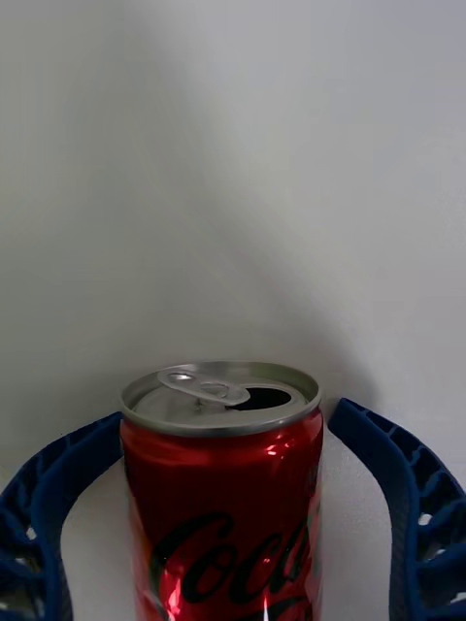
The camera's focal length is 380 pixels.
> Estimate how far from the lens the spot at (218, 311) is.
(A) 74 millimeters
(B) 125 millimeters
(B) 125 millimeters
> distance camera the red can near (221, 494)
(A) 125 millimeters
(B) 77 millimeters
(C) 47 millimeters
(B) 77 millimeters
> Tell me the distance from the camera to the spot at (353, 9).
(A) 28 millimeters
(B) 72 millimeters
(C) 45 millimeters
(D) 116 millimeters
(D) 116 millimeters
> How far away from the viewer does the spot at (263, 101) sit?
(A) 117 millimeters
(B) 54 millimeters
(A) 117 millimeters
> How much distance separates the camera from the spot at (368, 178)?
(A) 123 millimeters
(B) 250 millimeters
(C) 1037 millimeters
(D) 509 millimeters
(A) 123 millimeters
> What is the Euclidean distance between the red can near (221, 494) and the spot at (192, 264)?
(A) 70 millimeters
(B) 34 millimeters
(A) 70 millimeters
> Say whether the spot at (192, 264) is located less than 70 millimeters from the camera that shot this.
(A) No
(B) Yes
(A) No
